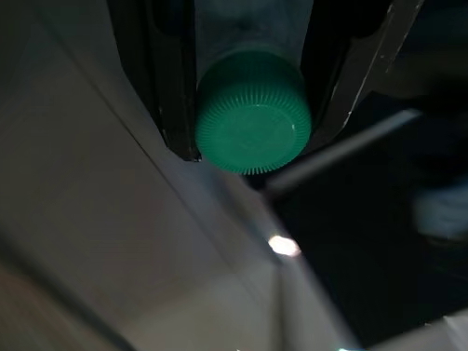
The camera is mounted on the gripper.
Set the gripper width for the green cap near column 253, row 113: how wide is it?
24 mm.
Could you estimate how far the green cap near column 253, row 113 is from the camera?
74 mm.
